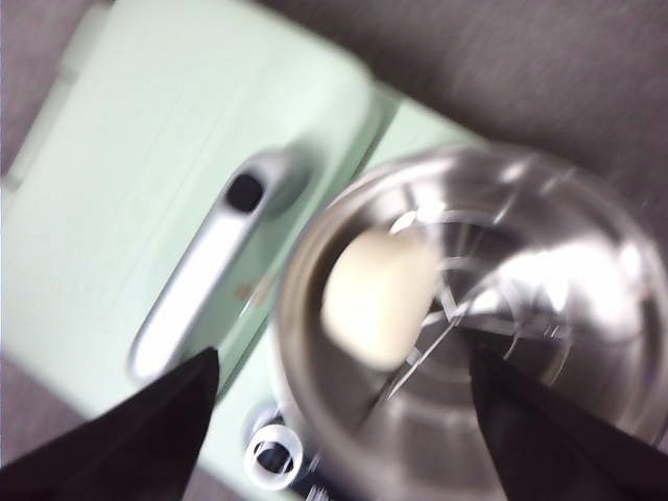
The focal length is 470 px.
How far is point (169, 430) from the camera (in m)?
0.095
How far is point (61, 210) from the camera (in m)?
0.268
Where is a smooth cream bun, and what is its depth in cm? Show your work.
Location: (378, 297)
Opposite edges: (352, 356), (402, 234)
Span in pixels = sqrt((402 - 352)**2 + (356 - 234)**2) = 132 px
Physical span ~ 6.2 cm
Depth = focal length * physical span / span in pixels = 470 * 6.2 / 132 = 22.1 cm
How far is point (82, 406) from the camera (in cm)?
27.3
